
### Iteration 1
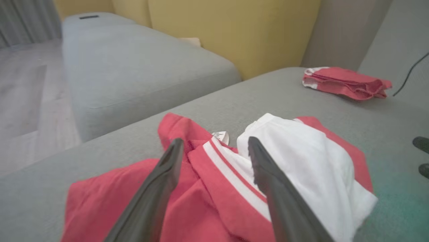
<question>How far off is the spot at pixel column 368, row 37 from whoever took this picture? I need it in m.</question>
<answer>0.607 meters</answer>
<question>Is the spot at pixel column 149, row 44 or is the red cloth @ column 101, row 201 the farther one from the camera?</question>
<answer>the spot at pixel column 149, row 44</answer>
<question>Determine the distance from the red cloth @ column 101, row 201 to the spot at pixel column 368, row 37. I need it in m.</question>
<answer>0.939 meters</answer>
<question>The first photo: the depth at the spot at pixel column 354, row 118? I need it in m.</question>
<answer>0.298 meters</answer>

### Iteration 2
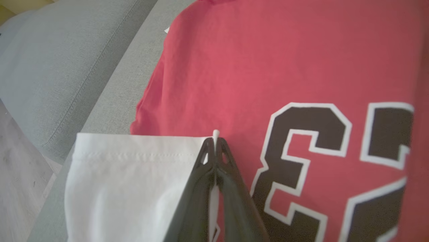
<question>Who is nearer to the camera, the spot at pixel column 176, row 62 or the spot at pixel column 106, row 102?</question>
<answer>the spot at pixel column 176, row 62</answer>
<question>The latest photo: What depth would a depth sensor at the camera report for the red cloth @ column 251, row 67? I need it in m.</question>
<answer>0.122 meters</answer>
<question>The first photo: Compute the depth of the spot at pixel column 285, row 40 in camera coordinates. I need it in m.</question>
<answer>0.592 meters</answer>
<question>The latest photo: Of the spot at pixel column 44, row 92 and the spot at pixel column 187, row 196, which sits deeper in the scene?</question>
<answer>the spot at pixel column 44, row 92</answer>
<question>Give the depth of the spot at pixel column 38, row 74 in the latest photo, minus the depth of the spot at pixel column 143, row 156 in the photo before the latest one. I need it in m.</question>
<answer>0.200 meters</answer>
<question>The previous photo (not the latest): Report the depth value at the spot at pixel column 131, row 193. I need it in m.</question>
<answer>0.142 meters</answer>
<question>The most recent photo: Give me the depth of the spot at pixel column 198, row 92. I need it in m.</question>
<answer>0.136 meters</answer>
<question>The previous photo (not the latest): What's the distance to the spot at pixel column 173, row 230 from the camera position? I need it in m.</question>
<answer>0.126 meters</answer>
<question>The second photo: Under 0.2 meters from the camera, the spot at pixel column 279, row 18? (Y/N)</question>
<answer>Y</answer>
